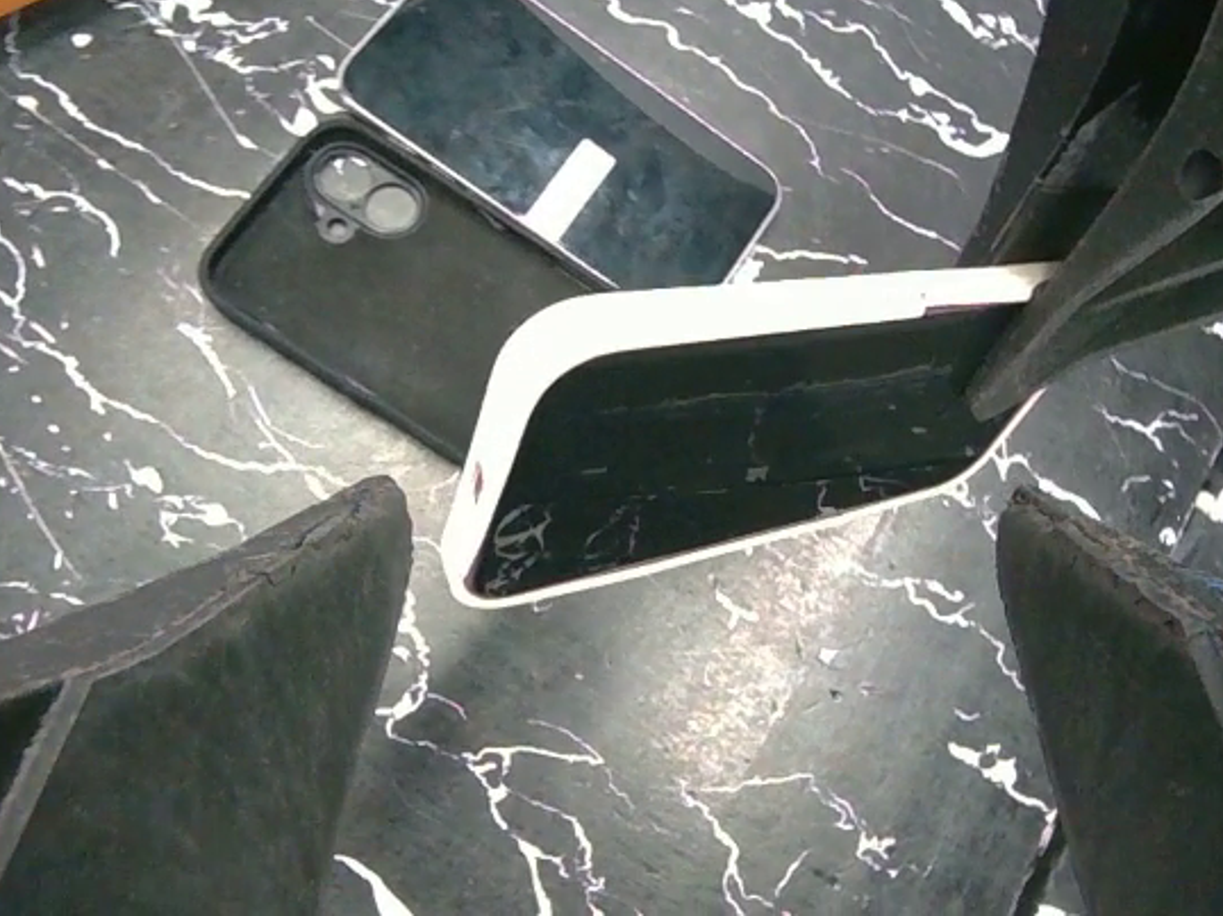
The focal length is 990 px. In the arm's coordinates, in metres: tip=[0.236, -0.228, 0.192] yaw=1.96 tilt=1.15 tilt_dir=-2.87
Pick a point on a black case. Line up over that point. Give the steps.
Black case: pixel (389, 312)
Going straight down, the gripper lands at: (647, 528)
Error right in the image ≈ -0.062 m
Error up in the image ≈ 0.080 m
Image right, in the arm's axes = (cos(yaw), sin(yaw)) = (cos(1.96), sin(1.96)) = (-0.379, 0.925)
Image up, in the arm's axes = (-sin(yaw), cos(yaw)) = (-0.925, -0.379)
Move = error right × image right + error up × image up = -0.062 × (-0.379, 0.925) + 0.080 × (-0.925, -0.379) = (-0.051, -0.088) m
Goal = tip + move = (0.236, -0.228) + (-0.051, -0.088) = (0.185, -0.316) m
Length of the move = √((-0.051)² + (-0.088)²) = 0.102 m
Already lined up (within 0.02 m)? 0.102 ≥ 0.02, so no
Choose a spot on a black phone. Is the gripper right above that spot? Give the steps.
Black phone: pixel (523, 114)
Going straight down, the gripper lands at: (647, 528)
Error right in the image ≈ -0.023 m
Error up in the image ≈ 0.151 m
Image right, in the arm's axes = (cos(yaw), sin(yaw)) = (cos(1.96), sin(1.96)) = (-0.379, 0.925)
Image up, in the arm's axes = (-sin(yaw), cos(yaw)) = (-0.925, -0.379)
Move = error right × image right + error up × image up = -0.023 × (-0.379, 0.925) + 0.151 × (-0.925, -0.379) = (-0.131, -0.079) m
Goal = tip + move = (0.236, -0.228) + (-0.131, -0.079) = (0.105, -0.307) m
Length of the move = √((-0.131)² + (-0.079)²) = 0.153 m
Lined up (within 0.02 m)? 0.153 ≥ 0.02, so no
